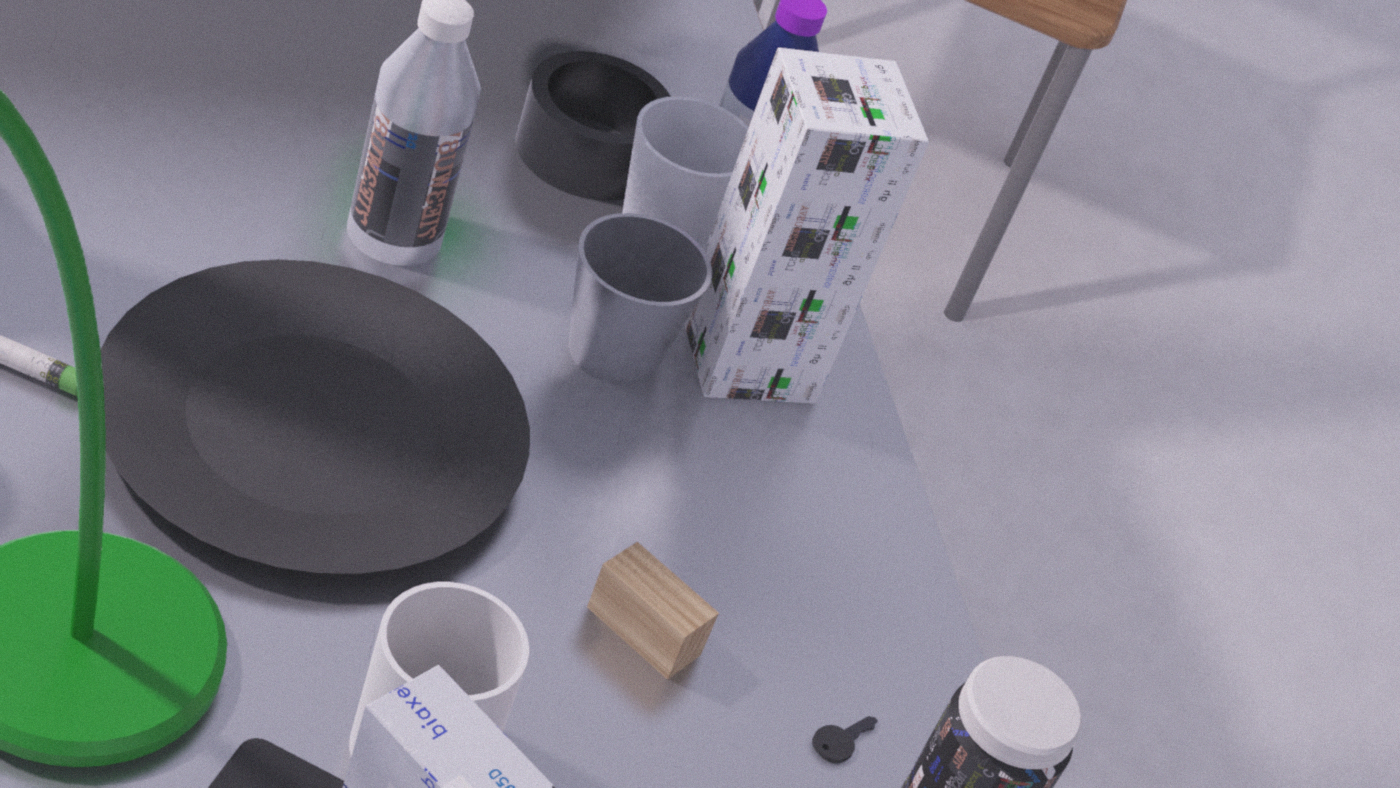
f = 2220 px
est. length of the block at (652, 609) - 0.2 feet
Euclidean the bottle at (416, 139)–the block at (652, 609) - 1.1 feet
